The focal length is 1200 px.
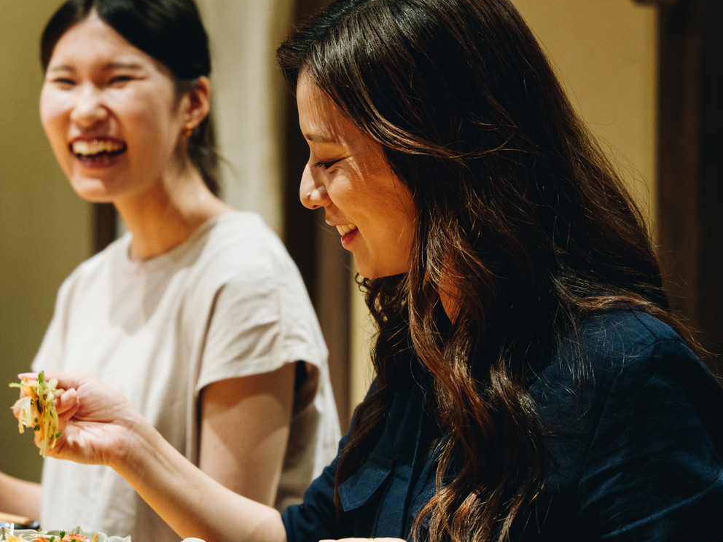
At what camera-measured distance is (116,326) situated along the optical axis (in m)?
2.41

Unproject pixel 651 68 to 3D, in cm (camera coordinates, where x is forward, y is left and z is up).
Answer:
(302, -70, 49)

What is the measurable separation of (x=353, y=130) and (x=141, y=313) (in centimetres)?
93

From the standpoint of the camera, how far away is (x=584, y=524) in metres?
1.44

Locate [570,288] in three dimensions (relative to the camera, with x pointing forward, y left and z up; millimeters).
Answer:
(1554, -261, -22)

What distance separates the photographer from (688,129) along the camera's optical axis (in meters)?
2.91

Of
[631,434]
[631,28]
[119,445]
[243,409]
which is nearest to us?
[631,434]

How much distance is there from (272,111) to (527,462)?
2.35 metres

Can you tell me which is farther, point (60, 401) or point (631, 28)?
point (631, 28)

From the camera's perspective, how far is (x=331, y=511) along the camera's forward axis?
1788 mm

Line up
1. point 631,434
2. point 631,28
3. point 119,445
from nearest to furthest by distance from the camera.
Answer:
point 631,434
point 119,445
point 631,28

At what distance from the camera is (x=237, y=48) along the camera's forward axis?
369 cm

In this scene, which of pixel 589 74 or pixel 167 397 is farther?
pixel 589 74

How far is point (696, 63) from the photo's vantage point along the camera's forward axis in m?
2.90

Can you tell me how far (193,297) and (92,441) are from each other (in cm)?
63

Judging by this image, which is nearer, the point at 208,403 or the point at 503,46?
the point at 503,46

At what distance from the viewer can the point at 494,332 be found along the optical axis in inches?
61.7

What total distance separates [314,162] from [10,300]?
340cm

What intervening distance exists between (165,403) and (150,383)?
66mm

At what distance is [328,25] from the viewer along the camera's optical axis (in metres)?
1.66

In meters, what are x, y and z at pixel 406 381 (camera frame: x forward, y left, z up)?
(1.78, -0.06, -0.16)

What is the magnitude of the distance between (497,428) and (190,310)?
0.90 meters

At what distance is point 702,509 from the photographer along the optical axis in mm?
1368
